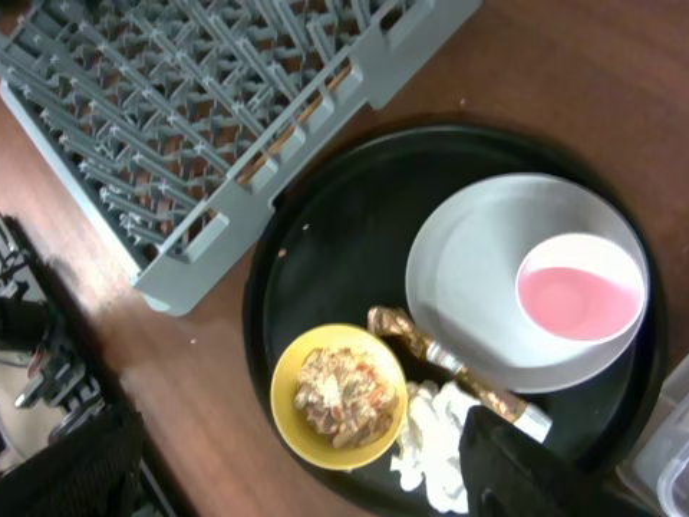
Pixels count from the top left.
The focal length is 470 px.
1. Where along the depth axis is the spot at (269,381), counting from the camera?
46.4 cm or so.
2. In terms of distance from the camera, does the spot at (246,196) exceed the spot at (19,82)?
No
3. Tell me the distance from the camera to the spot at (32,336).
It's about 50.1 cm away.
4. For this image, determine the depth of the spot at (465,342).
Somewhere near 42.8 cm.
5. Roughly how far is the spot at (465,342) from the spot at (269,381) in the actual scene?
Roughly 19.3 cm in a straight line.
